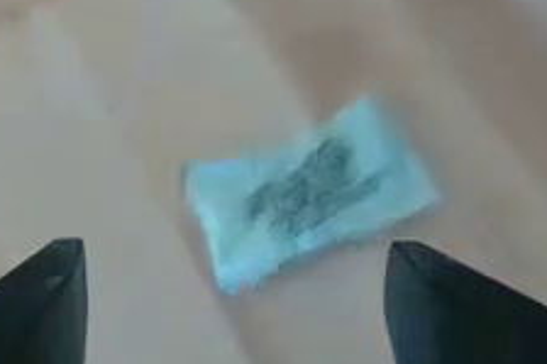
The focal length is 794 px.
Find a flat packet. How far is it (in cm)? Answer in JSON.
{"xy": [311, 189], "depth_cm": 19.9}
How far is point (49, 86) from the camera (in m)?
0.215
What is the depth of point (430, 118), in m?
0.213
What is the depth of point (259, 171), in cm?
20.2
